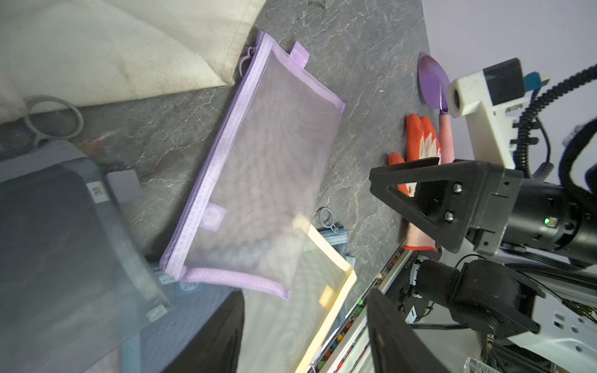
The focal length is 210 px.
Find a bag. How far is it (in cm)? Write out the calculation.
Position in the image: (237, 242)
Opposite edges: (223, 284), (289, 54)
Apparent size = sqrt((289 - 223)^2 + (284 - 54)^2) = 239 px
True size: about 21.6 cm
Distance from the camera = focal length * true size / apparent size = 210 * 21.6 / 239 = 19.0 cm
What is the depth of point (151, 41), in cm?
13.7
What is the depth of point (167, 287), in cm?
16.8
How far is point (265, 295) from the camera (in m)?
0.217
